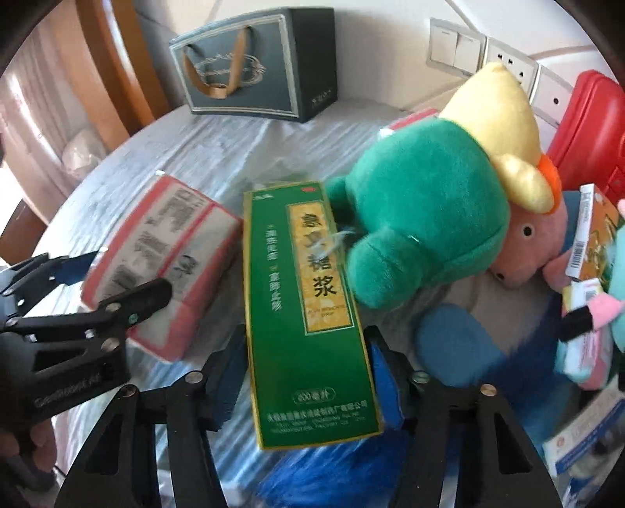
Q1. With the gripper opened to 2 centimetres, will the green box at [309, 312] fit between the fingers? Write 1 for yes and 0 for no.
A1. 0

Q2. Depth of the green box at [309, 312] from the viewer? In centimeters, please. Round it.
A2. The distance between the lens and the green box at [309, 312] is 11 centimetres.

Q3. If I'm looking through this camera, how far away is the green plush at [425, 226]? In centimeters, please. Round it.
A3. The distance between the lens and the green plush at [425, 226] is 10 centimetres.

Q4. Distance between the green plush at [425, 226] and the green box at [309, 312] please
In centimeters, please. Round it.
A4. As the crow flies, the green plush at [425, 226] to the green box at [309, 312] is 7 centimetres.

